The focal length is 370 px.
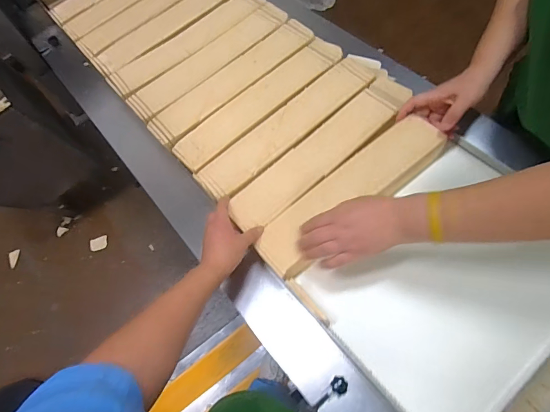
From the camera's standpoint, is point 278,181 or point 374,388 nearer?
point 374,388

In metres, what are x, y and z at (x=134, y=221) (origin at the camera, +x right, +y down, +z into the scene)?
(-0.635, 0.067, 1.659)

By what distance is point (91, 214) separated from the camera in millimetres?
1678

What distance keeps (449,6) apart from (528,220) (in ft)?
6.20

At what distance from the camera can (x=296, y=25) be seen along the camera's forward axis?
0.78 metres

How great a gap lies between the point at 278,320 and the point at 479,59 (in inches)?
20.61

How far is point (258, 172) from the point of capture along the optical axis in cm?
63.9

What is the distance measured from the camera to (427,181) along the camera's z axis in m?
0.66

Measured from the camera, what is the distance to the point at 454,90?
0.60 metres

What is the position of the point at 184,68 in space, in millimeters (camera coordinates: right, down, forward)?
(-191, -291, 760)

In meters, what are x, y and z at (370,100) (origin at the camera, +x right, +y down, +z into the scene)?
(0.172, -0.195, 0.675)

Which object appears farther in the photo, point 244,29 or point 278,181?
point 244,29

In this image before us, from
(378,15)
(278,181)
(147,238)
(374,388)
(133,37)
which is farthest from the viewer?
(378,15)

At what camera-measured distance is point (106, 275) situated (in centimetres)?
165.0

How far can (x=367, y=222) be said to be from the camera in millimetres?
482

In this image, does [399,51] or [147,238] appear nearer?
[147,238]

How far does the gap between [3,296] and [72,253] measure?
33.9 centimetres

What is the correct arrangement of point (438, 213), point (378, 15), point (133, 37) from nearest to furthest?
point (438, 213)
point (133, 37)
point (378, 15)

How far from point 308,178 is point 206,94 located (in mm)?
279

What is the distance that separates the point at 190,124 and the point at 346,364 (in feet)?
1.59

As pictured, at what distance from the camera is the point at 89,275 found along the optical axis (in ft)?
5.45

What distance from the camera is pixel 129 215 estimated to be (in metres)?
1.67

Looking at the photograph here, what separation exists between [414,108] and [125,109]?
554 mm
